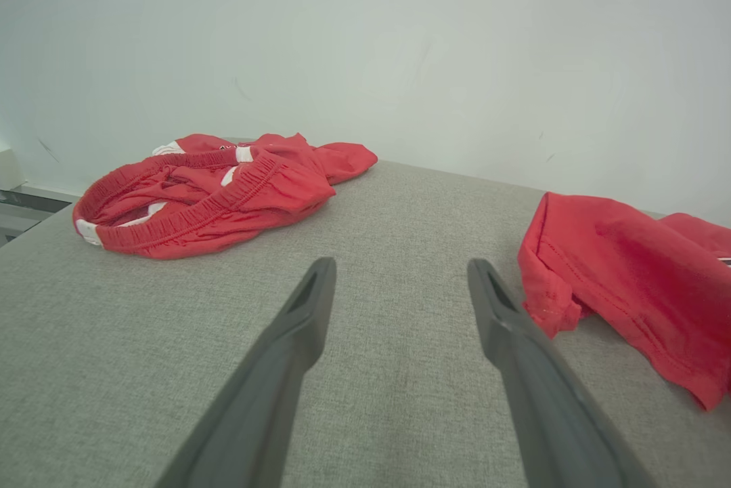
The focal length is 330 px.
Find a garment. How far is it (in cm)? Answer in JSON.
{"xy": [191, 200], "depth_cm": 27.2}
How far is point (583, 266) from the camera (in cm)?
23.2
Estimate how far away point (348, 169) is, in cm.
37.3
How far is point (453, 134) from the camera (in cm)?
61.0
